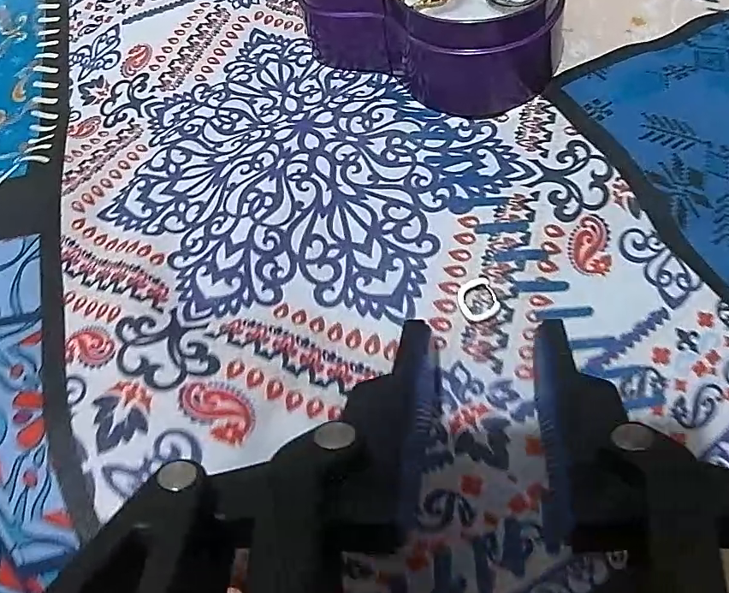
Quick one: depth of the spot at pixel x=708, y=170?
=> Relative to the camera, the spot at pixel x=708, y=170 sits at a depth of 133 millimetres.
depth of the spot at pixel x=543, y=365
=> The camera depth at the spot at pixel x=543, y=365 is 101 millimetres.
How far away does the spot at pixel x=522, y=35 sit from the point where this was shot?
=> Measured from the camera, the spot at pixel x=522, y=35 is 135 millimetres away.
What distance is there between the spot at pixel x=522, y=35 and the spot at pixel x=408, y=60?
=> Measured point to point, the spot at pixel x=522, y=35 and the spot at pixel x=408, y=60 are 38 millimetres apart.
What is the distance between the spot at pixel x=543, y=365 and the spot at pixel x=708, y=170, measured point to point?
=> Taking depth into account, the spot at pixel x=543, y=365 and the spot at pixel x=708, y=170 are 93 millimetres apart.
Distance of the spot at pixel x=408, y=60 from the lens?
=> The depth of the spot at pixel x=408, y=60 is 154 millimetres.
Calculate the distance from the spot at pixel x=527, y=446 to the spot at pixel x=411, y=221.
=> Straight-line distance, the spot at pixel x=527, y=446 to the spot at pixel x=411, y=221: 69 millimetres.
